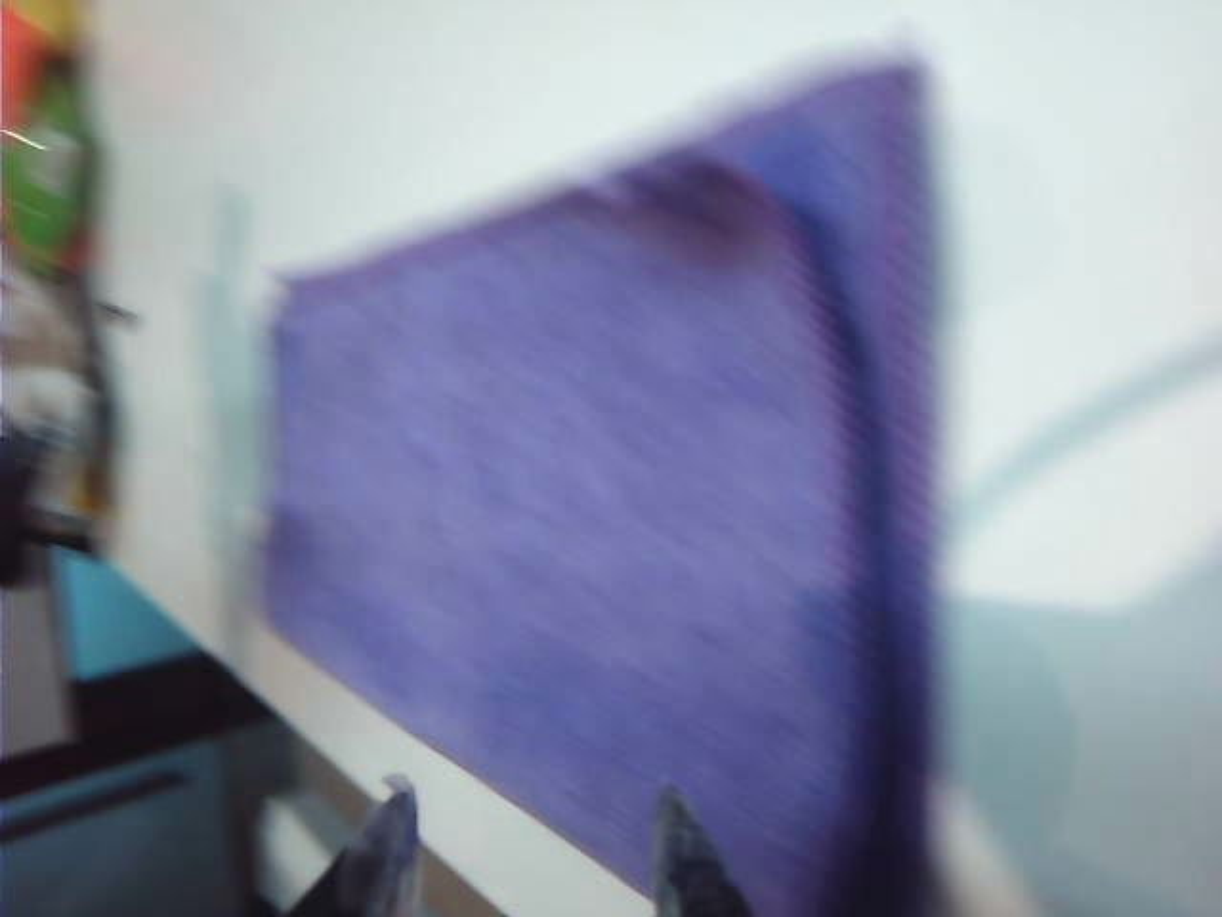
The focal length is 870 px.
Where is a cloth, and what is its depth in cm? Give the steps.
Position in the image: (611, 480)
Opposite edges: (596, 861), (601, 177)
Span in the image = sqrt((601 - 596)^2 + (861 - 177)^2) = 684 px
Real span ≈ 15.2 cm
Distance = focal length * real span / span in the image = 870 * 15.2 / 684 = 19.3 cm
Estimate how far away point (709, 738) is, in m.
0.167
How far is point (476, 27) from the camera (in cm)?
20.9
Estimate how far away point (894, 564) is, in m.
0.129
